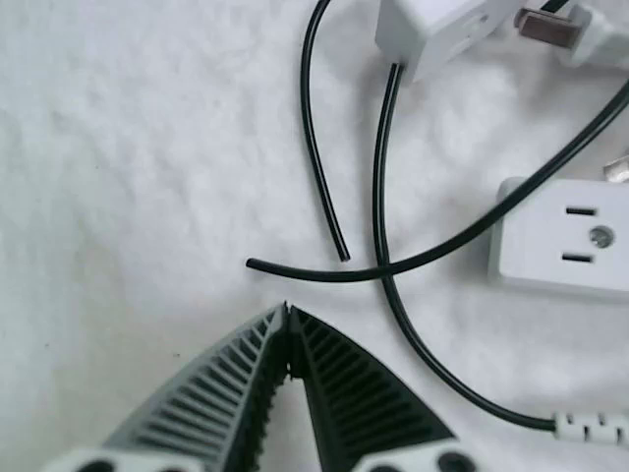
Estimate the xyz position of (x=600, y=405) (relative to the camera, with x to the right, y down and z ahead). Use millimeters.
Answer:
(77, 45, 116)

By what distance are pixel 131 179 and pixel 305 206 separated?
58 millimetres

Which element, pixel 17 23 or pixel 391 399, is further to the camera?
pixel 17 23

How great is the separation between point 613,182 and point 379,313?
2.74 inches

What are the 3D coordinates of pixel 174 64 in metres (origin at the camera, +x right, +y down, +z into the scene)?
(-0.042, -0.053, 0.144)

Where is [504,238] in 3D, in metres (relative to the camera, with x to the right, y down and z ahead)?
(0.052, 0.002, 0.118)

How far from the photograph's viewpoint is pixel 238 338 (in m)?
0.11

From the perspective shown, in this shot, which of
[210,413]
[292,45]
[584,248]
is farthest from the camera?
[292,45]

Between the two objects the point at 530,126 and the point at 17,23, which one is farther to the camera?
the point at 17,23

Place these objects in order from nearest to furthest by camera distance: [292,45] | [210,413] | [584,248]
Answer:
[210,413], [584,248], [292,45]

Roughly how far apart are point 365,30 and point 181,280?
0.305 feet

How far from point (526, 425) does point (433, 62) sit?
0.10 m

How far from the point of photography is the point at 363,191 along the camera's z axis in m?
0.13

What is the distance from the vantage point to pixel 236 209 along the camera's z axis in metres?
0.14

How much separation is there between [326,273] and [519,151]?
0.06 meters

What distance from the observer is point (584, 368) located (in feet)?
0.38

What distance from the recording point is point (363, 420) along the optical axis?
0.09 metres

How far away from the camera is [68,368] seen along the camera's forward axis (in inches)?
5.57

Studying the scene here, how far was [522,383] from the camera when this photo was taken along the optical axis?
0.12m

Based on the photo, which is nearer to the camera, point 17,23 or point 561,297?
point 561,297

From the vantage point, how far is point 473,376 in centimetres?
12.1

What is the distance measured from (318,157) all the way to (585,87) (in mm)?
75

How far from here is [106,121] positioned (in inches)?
5.79
